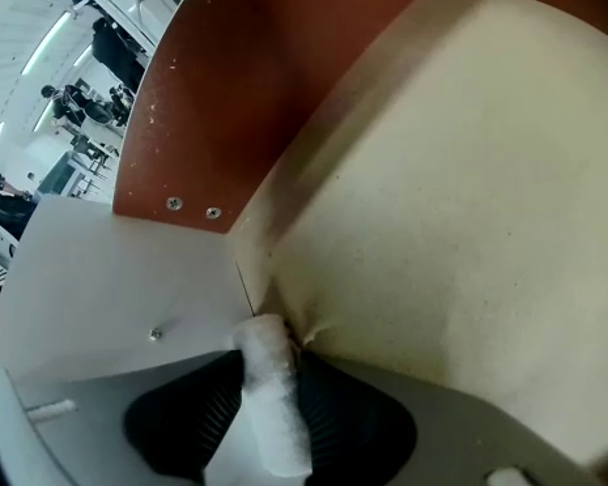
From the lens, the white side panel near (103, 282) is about 79 millimetres away.
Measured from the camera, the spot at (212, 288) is 134 millimetres away.
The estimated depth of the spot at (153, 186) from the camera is 108 millimetres.
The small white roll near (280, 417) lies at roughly 86 millimetres from the camera.
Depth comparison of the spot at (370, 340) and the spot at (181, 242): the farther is the spot at (181, 242).
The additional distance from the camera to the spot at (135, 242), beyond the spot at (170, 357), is 23 millimetres.
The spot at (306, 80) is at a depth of 102 millimetres.
